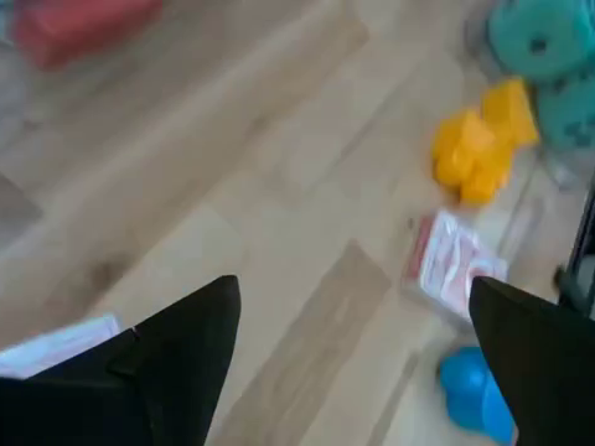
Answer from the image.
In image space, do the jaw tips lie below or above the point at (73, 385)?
above
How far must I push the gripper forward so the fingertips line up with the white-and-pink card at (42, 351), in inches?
1.4 inches
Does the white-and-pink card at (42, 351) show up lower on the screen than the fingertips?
yes
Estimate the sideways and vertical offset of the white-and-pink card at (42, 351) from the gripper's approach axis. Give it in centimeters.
left 12.2 centimeters, down 4.5 centimeters
